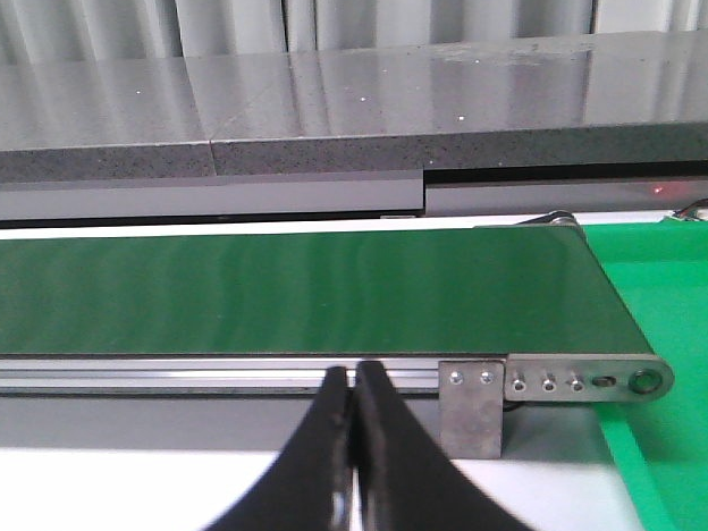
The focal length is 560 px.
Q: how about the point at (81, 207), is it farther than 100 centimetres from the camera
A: no
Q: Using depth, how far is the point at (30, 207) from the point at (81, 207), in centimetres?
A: Close to 6.1 centimetres.
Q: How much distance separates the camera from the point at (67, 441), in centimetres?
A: Roughly 35.4 centimetres.
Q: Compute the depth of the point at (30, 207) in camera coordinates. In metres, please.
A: It's 0.646 metres away.
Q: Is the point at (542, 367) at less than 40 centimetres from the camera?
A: yes
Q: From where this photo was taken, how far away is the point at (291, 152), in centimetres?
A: The point at (291, 152) sits about 57.8 centimetres away.
